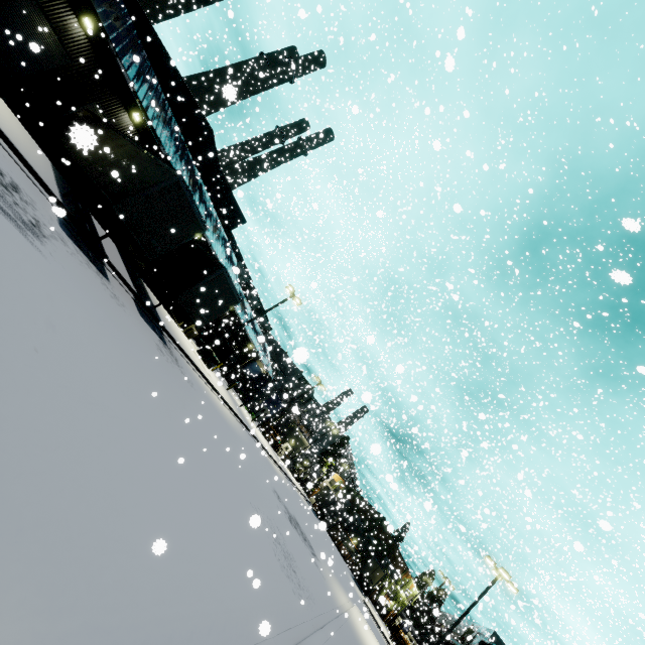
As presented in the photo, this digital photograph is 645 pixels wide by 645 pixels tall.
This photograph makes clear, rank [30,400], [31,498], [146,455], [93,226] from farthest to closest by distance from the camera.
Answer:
1. [93,226]
2. [146,455]
3. [30,400]
4. [31,498]

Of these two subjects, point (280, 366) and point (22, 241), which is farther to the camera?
point (280, 366)

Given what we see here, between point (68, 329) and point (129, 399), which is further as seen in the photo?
point (129, 399)

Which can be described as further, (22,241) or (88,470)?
(22,241)

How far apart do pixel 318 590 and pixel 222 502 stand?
10671 millimetres

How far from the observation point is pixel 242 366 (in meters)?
55.0

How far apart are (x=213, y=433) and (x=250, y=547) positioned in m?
5.97

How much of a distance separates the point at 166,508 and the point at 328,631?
9.38 meters

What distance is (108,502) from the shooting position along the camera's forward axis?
470 cm

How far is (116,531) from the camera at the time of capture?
4.45 metres

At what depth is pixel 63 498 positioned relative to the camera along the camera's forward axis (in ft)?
12.9

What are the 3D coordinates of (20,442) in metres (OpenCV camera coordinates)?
(-3.56, 1.42, 3.81)

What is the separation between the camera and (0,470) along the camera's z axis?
10.9ft

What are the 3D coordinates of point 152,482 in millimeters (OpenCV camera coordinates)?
(-3347, 3148, 6355)

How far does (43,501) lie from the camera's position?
361 centimetres

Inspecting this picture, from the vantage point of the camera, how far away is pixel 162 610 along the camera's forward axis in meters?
4.39

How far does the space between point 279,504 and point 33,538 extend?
2070 centimetres

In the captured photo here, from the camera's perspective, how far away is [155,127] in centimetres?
1945

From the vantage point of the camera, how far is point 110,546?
4.17 m

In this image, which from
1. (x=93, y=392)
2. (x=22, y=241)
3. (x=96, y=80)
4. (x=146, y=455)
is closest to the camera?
(x=93, y=392)

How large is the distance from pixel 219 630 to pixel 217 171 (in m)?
30.5

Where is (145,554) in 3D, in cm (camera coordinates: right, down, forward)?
(-261, 343, 476)

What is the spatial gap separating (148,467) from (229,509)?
181 inches
